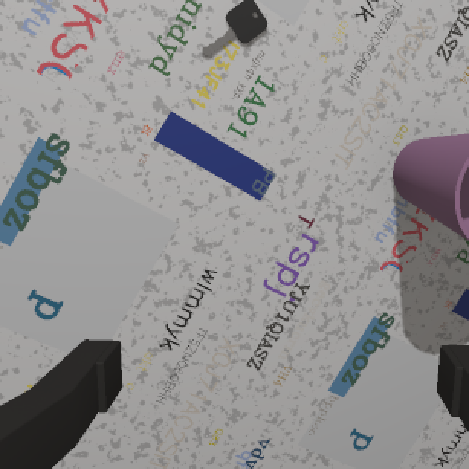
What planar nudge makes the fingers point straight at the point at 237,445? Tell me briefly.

That's 4.0 cm to the left and 19.1 cm down.

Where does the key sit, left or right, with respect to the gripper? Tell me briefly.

Left, I think.

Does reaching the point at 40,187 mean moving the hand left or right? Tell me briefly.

Left!

